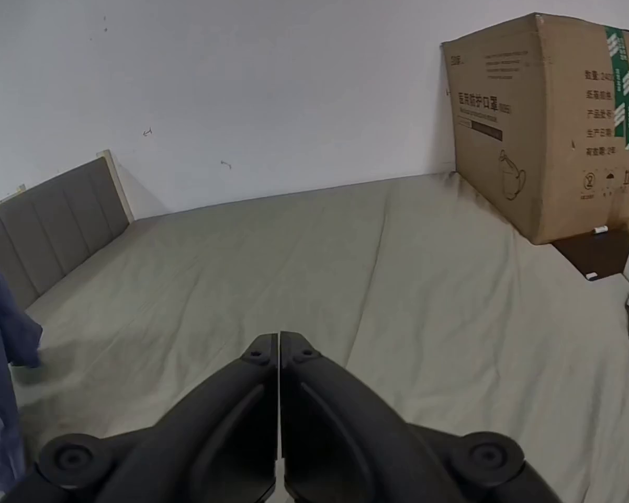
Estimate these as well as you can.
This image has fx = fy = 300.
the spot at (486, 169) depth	81cm
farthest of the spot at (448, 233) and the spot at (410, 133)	the spot at (410, 133)
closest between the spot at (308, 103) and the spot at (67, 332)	the spot at (67, 332)
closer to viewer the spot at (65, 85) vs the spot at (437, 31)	the spot at (437, 31)
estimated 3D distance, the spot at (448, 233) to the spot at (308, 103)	70cm
